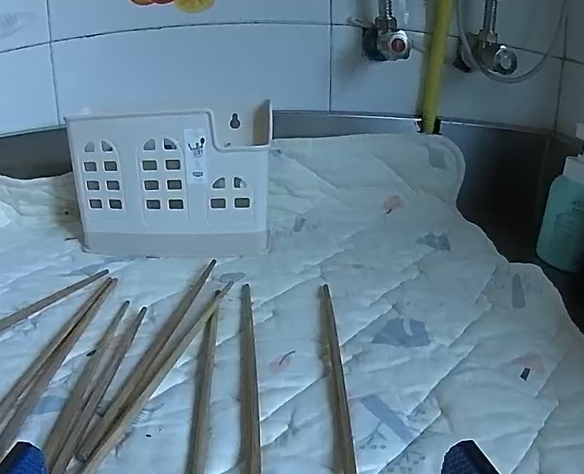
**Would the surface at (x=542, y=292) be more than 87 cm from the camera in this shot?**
Nope.

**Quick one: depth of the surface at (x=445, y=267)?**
45.4 cm.

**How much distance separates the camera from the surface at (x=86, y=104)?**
54.4 cm.

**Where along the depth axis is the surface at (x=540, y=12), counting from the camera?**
54.6 cm.

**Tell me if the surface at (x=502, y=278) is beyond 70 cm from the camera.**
Nope.

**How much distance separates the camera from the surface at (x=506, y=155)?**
59.9 cm.

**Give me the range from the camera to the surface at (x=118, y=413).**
26.5 cm.

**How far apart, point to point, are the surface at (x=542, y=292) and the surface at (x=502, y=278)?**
4.2 cm.

